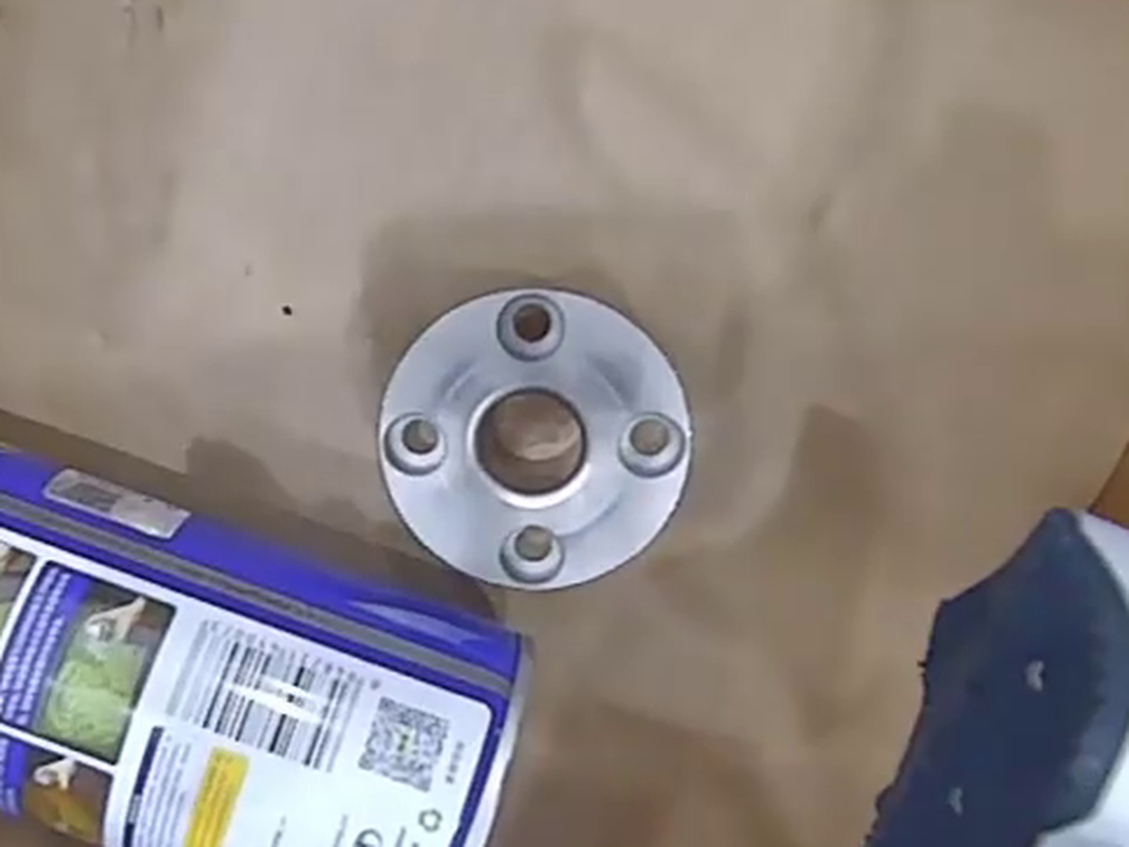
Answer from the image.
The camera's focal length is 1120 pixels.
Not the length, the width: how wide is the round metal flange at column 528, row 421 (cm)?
About 5.7 cm.

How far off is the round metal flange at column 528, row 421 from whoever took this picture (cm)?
About 20.2 cm.

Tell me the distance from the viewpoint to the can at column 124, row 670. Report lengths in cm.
About 18.5 cm.

